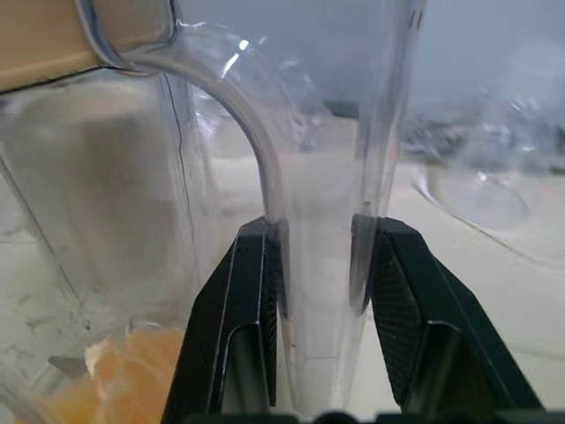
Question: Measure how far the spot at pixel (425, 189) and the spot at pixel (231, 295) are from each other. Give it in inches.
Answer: 13.5

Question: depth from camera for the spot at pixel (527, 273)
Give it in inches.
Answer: 11.1

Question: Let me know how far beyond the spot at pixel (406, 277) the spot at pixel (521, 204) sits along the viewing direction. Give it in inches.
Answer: 11.1

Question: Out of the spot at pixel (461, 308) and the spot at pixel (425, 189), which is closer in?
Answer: spot at pixel (461, 308)

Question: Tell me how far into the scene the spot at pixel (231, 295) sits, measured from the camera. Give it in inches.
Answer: 2.5

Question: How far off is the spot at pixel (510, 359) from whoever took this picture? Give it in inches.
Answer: 2.3

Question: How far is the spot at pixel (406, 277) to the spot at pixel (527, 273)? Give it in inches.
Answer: 11.2

